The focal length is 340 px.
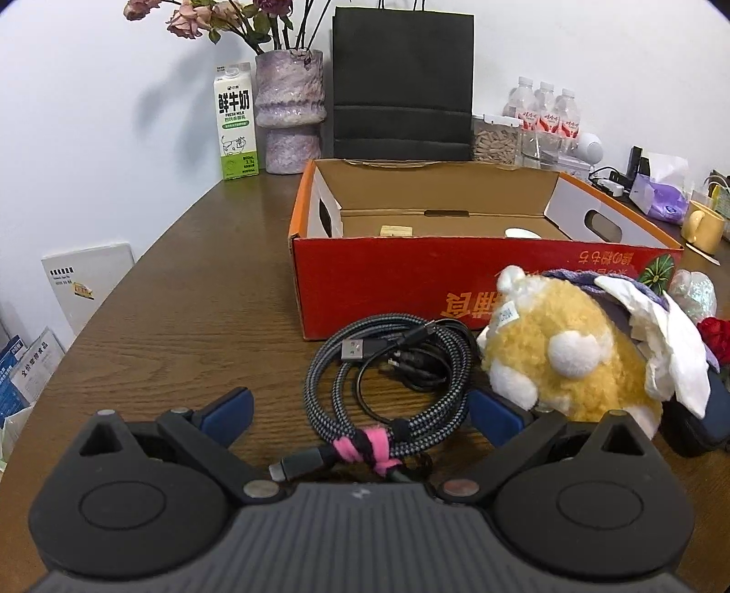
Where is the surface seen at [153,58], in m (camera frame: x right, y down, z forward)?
(-0.472, -0.559, 0.505)

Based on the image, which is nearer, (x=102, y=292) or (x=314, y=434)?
(x=314, y=434)

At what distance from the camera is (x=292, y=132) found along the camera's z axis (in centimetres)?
55.7

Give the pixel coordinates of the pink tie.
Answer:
(376, 444)

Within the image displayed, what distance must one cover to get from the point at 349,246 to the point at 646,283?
0.817 feet

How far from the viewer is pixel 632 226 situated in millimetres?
263

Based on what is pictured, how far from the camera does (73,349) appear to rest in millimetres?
206

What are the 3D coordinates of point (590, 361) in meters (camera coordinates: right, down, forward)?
(0.084, 0.021, 0.104)

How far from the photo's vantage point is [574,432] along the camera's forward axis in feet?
0.268

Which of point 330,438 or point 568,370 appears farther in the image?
point 330,438

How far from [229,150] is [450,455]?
0.633 metres

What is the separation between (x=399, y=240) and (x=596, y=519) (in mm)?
151

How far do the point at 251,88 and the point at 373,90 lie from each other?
0.228 metres

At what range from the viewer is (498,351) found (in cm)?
12.6

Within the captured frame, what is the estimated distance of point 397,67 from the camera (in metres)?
0.496

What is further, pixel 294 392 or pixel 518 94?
pixel 518 94

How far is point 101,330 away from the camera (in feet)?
0.745

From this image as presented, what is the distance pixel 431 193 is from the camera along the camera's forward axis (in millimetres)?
390
